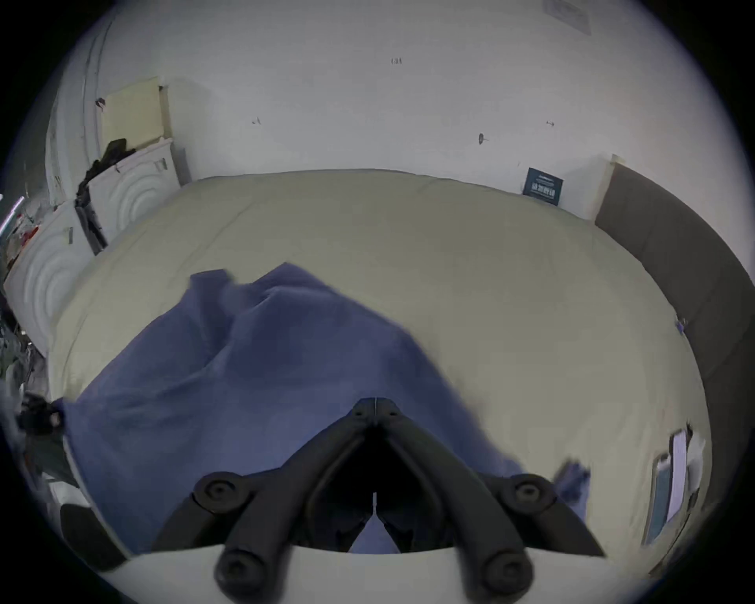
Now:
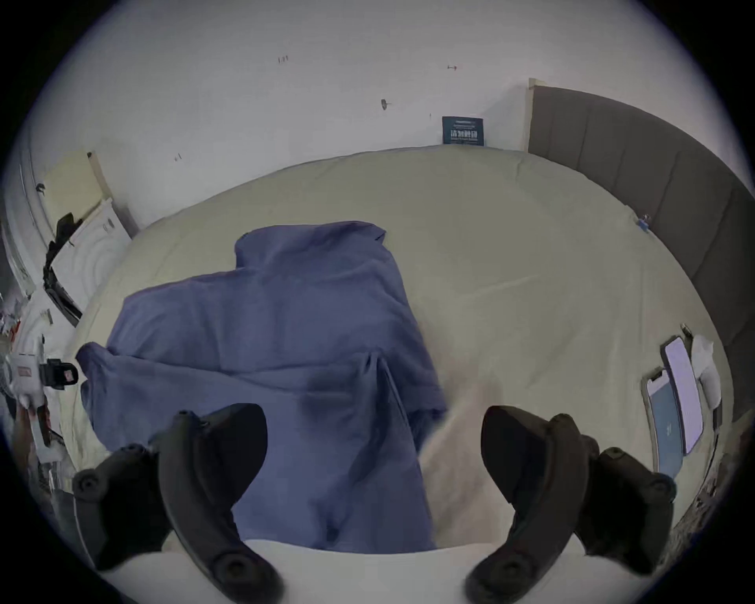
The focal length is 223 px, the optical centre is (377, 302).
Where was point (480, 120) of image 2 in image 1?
[560, 181]
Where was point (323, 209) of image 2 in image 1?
[430, 241]
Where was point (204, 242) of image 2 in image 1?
[267, 227]
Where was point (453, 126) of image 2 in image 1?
[536, 180]
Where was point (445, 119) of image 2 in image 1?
[530, 171]
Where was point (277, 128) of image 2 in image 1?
[364, 124]
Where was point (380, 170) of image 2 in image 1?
[476, 209]
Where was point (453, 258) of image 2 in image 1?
[571, 352]
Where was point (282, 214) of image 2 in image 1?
[377, 228]
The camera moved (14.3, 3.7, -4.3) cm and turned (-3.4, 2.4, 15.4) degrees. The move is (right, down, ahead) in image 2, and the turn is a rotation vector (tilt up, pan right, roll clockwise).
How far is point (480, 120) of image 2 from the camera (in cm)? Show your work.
Same point in image 1: (560, 181)
Lens distortion: too large to triangulate
Depth ≈ 65.1 cm
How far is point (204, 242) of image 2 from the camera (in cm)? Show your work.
Same point in image 1: (267, 227)
Lens distortion: too large to triangulate
Depth ≈ 41.6 cm
